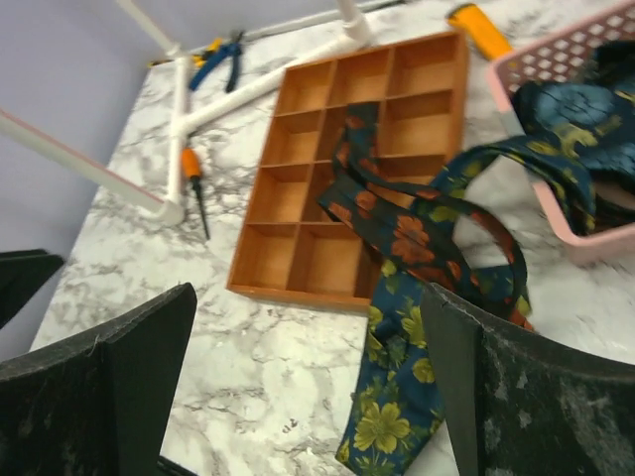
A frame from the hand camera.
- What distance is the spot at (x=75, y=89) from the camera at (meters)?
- 0.803 meters
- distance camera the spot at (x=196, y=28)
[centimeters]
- 79.0 centimeters
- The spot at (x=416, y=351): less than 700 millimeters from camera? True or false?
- true
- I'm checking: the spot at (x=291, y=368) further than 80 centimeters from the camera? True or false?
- false
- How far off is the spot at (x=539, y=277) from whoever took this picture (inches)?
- 14.7 inches
